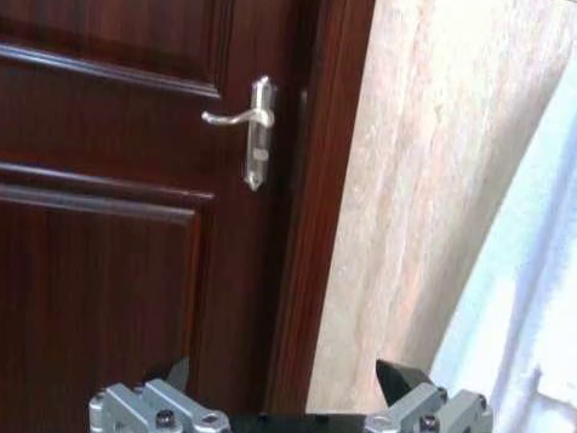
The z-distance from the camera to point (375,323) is 787 millimeters.
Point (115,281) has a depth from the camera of 756 millimeters.
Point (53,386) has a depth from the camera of 781 millimeters.
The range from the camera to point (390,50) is 680 millimeters.
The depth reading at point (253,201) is 778 millimeters.
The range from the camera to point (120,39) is 668 millimeters.
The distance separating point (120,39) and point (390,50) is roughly 455 millimeters.
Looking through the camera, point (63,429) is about 808 millimeters away.
